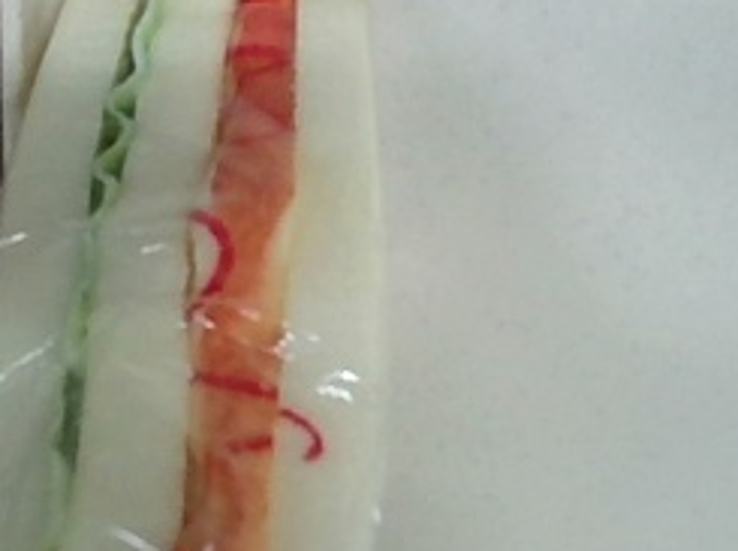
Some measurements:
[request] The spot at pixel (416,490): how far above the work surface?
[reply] About 0.0 centimetres.
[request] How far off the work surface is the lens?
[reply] About 20.3 centimetres.
